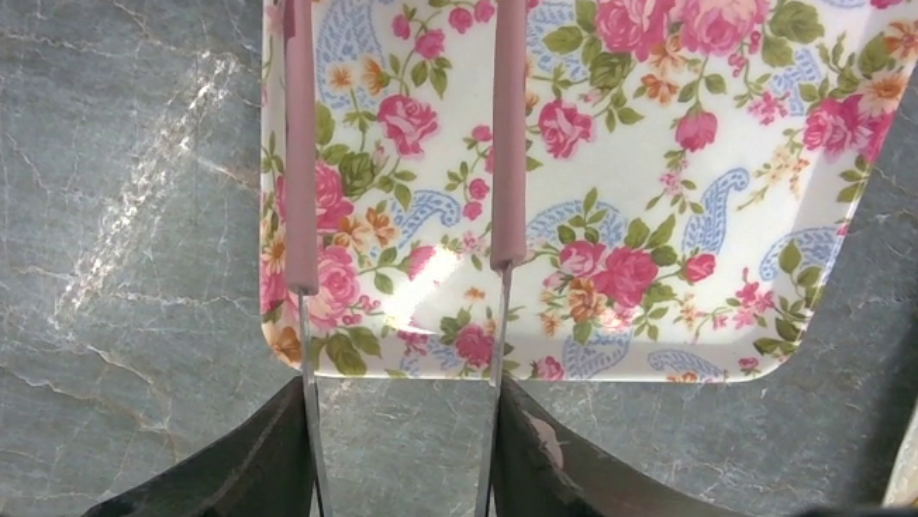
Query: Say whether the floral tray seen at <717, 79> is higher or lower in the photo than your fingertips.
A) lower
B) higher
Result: B
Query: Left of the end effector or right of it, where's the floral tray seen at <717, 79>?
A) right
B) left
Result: A
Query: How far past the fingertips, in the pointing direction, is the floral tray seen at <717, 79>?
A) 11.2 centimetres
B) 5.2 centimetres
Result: A
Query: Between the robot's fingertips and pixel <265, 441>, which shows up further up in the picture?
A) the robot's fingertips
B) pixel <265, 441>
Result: A
